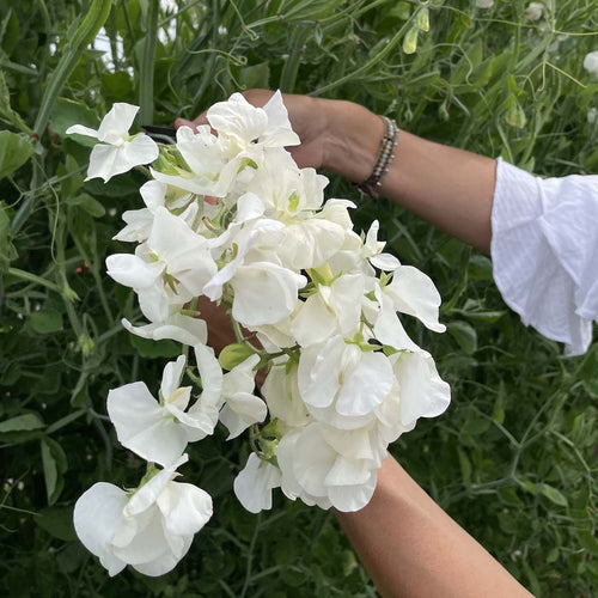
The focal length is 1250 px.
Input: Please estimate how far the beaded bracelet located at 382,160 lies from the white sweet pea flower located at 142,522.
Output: approx. 18.3 in
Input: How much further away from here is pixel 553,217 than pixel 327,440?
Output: approx. 16.8 in
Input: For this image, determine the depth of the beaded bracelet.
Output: approx. 39.1 in
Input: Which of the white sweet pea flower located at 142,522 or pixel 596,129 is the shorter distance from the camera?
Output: the white sweet pea flower located at 142,522
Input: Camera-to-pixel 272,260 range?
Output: approx. 23.7 in
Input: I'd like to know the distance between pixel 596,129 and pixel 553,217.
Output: approx. 3.9 in
